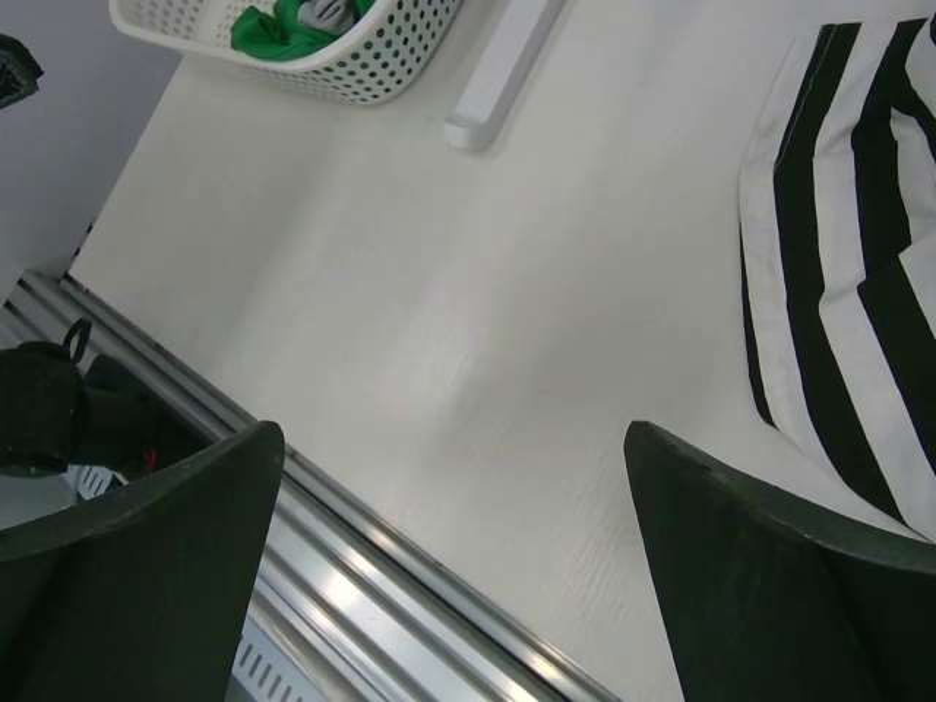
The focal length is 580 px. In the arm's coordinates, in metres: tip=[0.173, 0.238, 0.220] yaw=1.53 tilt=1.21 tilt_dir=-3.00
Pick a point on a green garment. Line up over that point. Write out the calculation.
Green garment: at (278, 37)
Where the gripper would land: (611, 488)
Offset right in the image ≈ -0.198 m
Offset up in the image ≈ 0.317 m
Image right, in the arm's axes = (cos(yaw), sin(yaw)) = (cos(1.53), sin(1.53)) = (0.041, 0.999)
Image up, in the arm's axes = (-sin(yaw), cos(yaw)) = (-0.999, 0.041)
Move = offset right * image right + offset up * image up = -0.198 * (0.041, 0.999) + 0.317 * (-0.999, 0.041) = (-0.325, -0.185) m
New position = tip + move = (0.173, 0.238) + (-0.325, -0.185) = (-0.152, 0.053) m
Length of the move = sqrt((-0.325)^2 + (-0.185)^2) = 0.374 m
Lined up before moving (within 0.02 m)? 0.374 >= 0.02, so no
